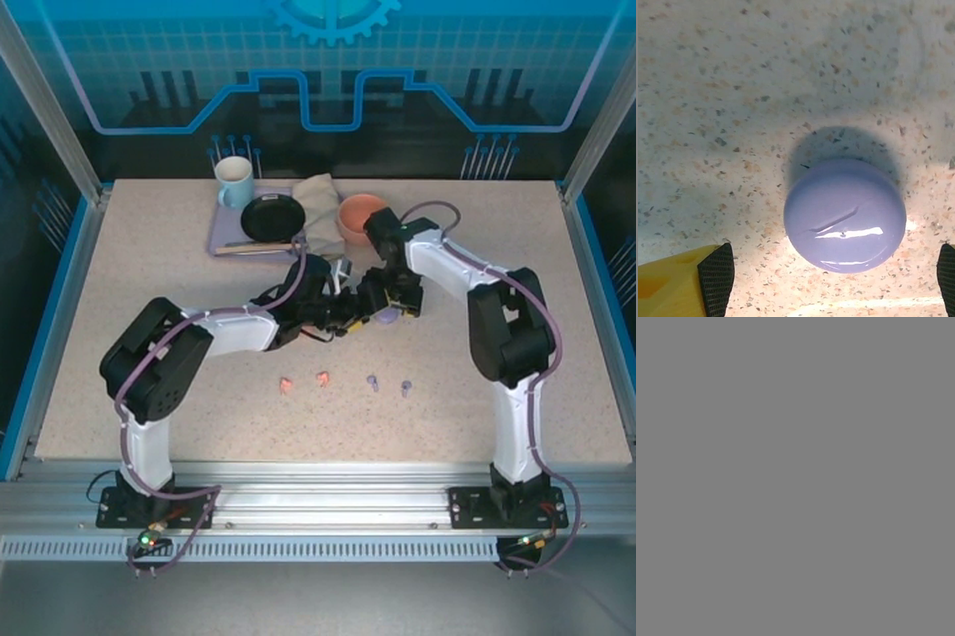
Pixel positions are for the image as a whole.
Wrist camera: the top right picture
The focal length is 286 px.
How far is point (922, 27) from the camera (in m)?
0.10
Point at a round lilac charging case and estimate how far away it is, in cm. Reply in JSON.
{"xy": [844, 214], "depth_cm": 10.7}
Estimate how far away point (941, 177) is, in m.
0.12
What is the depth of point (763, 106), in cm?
11.6
